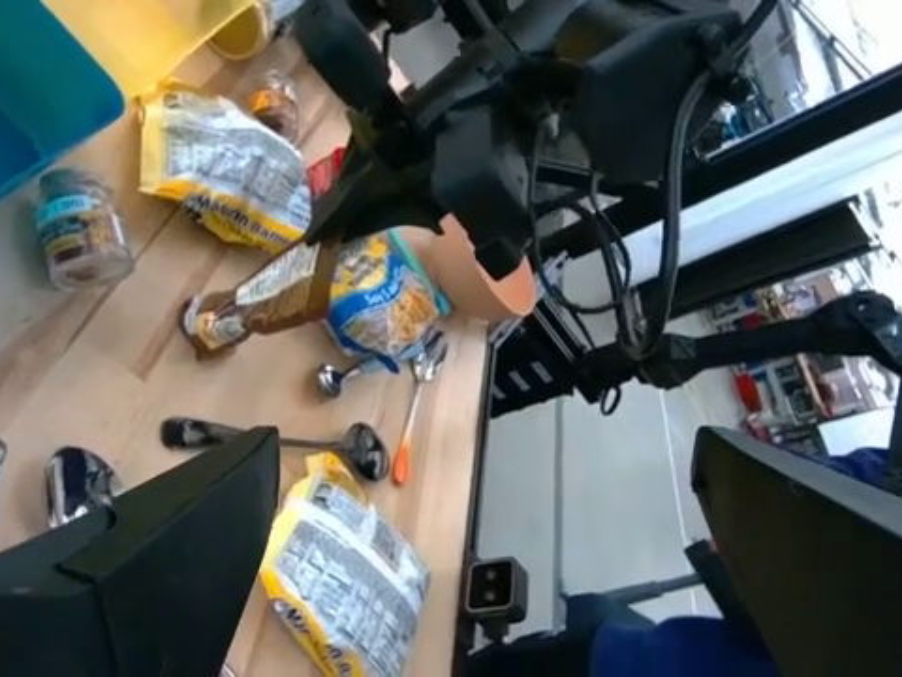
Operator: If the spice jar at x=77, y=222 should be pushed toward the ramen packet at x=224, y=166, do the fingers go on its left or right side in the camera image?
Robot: left
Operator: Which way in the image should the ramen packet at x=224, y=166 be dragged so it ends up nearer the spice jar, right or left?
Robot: left
